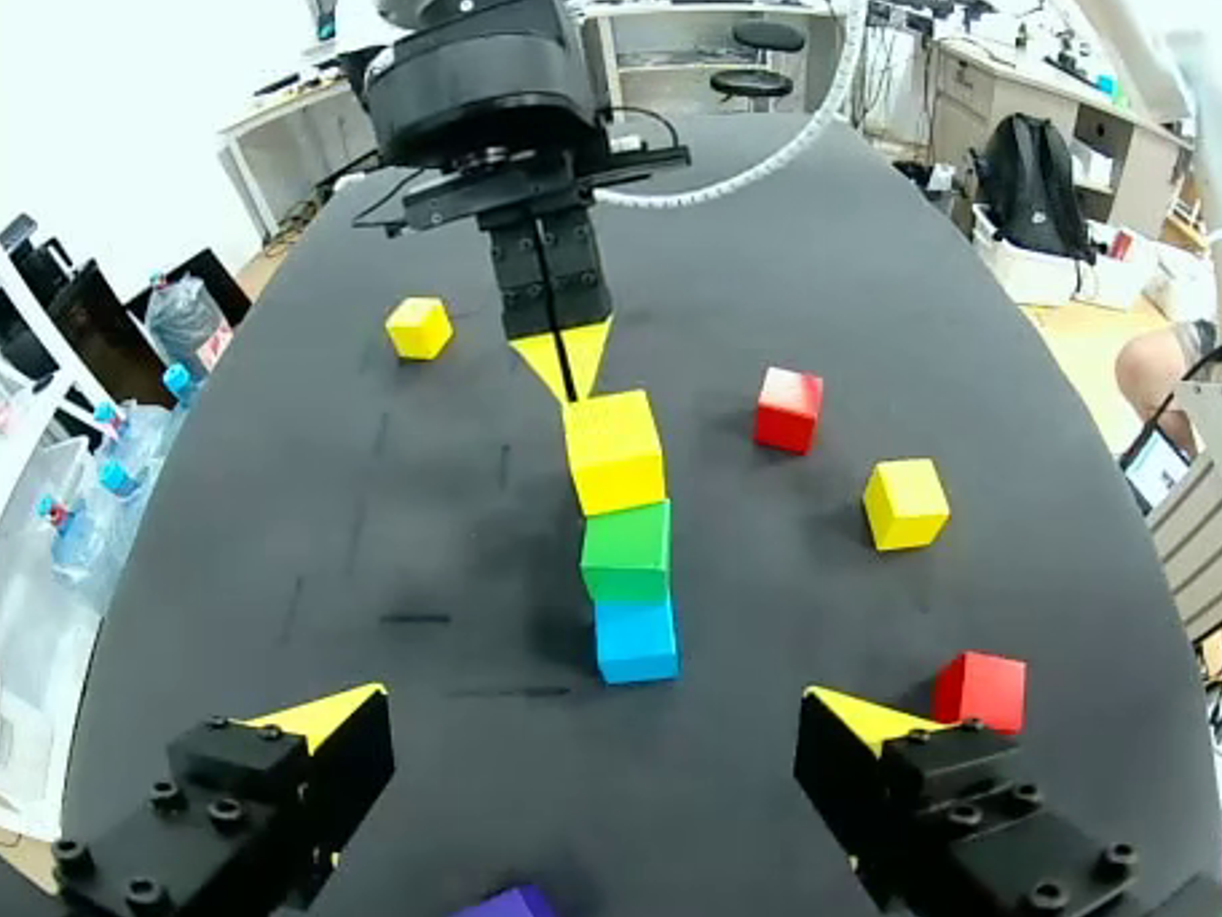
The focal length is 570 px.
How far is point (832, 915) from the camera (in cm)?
15.5
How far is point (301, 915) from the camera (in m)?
0.17
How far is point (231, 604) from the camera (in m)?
0.28
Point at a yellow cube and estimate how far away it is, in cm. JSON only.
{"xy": [907, 510], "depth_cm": 21.8}
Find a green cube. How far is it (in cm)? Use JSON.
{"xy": [628, 545], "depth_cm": 19.5}
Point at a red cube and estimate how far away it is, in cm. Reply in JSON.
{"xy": [789, 408], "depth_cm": 26.0}
